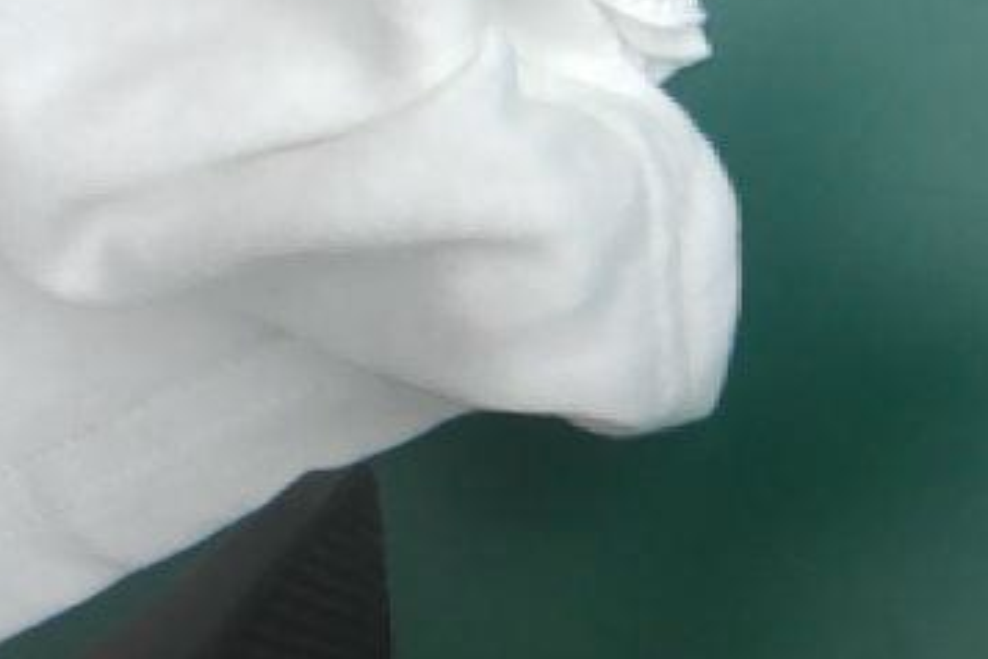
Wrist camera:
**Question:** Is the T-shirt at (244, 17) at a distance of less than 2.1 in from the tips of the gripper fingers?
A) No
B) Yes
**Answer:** A)

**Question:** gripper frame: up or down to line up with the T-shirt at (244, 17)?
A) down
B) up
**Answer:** B)

